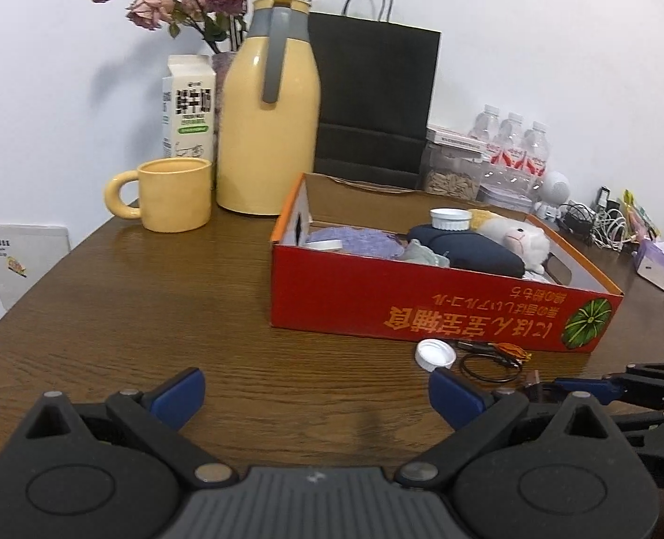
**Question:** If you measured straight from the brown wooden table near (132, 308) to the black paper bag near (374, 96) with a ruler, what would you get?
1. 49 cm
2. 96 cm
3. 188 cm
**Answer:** 1.

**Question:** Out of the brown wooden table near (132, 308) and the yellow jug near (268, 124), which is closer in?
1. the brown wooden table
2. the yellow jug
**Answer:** 1.

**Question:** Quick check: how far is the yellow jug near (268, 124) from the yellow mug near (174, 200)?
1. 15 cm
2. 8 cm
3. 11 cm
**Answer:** 1.

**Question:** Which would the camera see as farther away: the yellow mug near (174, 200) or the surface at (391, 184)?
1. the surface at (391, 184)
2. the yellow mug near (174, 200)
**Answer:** 1.

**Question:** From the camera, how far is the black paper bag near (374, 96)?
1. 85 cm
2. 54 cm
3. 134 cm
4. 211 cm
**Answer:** 2.

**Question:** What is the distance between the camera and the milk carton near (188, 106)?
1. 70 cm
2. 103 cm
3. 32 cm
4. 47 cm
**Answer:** 4.

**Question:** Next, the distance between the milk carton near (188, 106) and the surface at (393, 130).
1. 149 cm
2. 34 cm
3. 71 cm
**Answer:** 2.

